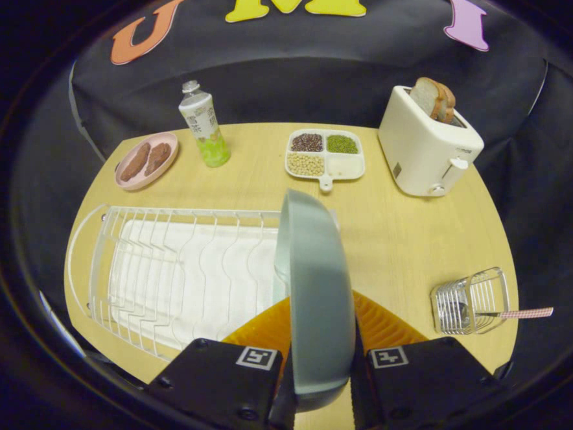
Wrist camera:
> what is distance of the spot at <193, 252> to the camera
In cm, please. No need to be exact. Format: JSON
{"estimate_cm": 33}
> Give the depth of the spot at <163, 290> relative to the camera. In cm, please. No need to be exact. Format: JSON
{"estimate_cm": 29}
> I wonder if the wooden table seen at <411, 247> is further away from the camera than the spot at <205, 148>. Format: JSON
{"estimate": false}
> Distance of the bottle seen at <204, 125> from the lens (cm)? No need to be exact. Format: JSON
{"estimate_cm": 33}
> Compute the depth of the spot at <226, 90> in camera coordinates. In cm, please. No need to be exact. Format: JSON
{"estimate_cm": 47}
